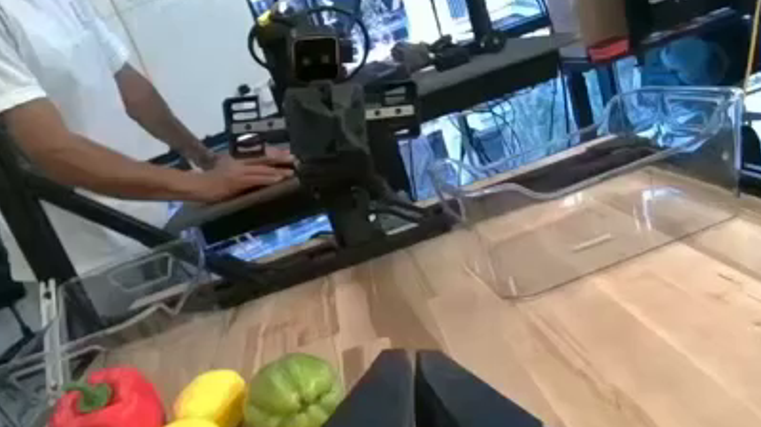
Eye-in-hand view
Which way is the red toy pepper from the fingertips, left or right, and how far? Reply in plain English.
=> About 18.9 cm to the left.
How far must the end effector move forward until its tips are level with the red toy pepper? Reply in plain English.
=> 27.4 cm or so.
camera image wise should i go up or down to be aiming at the red toy pepper
Reply in plain English.
=> Down, in the image.
